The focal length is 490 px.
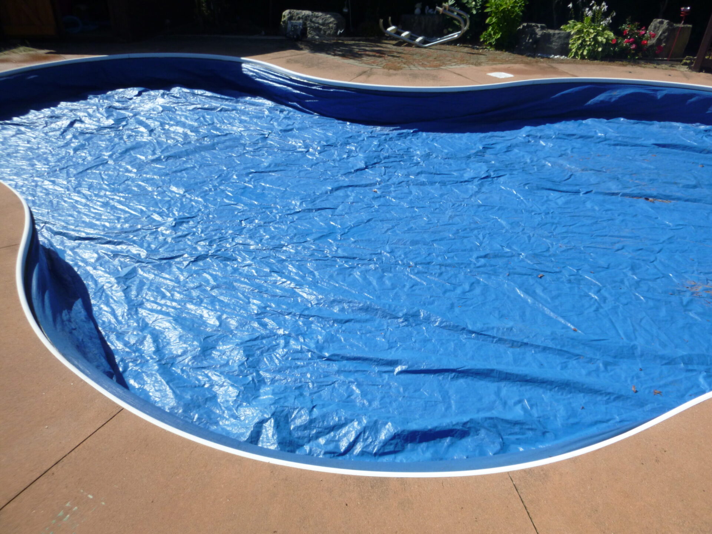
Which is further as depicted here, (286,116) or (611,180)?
(286,116)

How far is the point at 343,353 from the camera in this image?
304 centimetres

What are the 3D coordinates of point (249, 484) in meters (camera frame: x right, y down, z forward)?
(-0.41, 0.84, 1.89)

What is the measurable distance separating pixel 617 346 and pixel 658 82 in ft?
17.3

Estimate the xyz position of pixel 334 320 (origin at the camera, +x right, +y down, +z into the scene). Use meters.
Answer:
(-0.14, 0.36, 3.30)

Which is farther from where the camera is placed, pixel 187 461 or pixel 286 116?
pixel 286 116

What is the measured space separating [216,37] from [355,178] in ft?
20.4

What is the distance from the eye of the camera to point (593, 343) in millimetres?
3168

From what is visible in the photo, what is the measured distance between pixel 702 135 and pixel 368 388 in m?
5.94

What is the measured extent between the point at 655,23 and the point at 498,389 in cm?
893

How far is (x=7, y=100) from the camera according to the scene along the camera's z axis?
646cm

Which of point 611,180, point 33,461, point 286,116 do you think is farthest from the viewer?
point 286,116

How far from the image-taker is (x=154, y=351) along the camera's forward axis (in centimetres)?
301

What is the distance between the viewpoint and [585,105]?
6.68 metres

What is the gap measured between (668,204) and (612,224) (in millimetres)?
806

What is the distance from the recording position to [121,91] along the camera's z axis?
7074 millimetres

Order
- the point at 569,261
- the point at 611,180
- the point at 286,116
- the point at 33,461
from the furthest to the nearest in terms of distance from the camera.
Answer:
the point at 286,116 > the point at 611,180 > the point at 569,261 > the point at 33,461

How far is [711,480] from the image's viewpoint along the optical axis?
198cm

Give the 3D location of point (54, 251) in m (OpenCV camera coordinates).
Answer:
(-2.36, -0.12, 3.82)

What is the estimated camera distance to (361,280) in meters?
3.69

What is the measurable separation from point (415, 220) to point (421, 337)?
61.5 inches

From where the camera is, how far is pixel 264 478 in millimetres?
1918

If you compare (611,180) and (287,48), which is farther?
(287,48)
